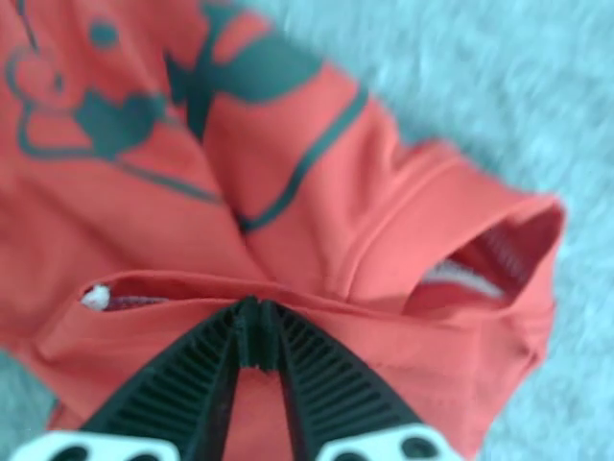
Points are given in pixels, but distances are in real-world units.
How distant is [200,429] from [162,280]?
56mm

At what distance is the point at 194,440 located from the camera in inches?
3.09

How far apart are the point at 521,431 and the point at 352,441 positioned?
10.2 cm

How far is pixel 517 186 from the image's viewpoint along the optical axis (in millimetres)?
146

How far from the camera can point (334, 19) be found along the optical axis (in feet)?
0.477

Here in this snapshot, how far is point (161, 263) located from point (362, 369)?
6.9 centimetres

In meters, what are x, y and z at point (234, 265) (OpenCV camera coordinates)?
(-0.020, 0.012, 0.130)

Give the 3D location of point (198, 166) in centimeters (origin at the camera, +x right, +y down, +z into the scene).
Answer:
(-3.2, -1.8, 13.3)

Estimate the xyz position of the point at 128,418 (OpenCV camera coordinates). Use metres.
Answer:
(-0.032, 0.036, 0.081)

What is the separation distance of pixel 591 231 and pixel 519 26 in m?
0.072

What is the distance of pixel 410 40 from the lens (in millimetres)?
145

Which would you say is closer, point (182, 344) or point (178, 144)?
point (182, 344)

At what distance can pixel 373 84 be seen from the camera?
0.145 m

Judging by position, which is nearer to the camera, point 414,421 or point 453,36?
point 414,421

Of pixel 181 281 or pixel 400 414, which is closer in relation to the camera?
pixel 400 414

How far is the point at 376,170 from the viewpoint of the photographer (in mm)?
119

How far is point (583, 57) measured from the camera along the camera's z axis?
14.5 centimetres

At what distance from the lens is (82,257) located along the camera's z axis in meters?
0.135

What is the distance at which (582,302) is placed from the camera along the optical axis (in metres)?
0.146

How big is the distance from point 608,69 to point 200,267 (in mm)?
148

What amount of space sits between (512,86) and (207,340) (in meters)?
0.125
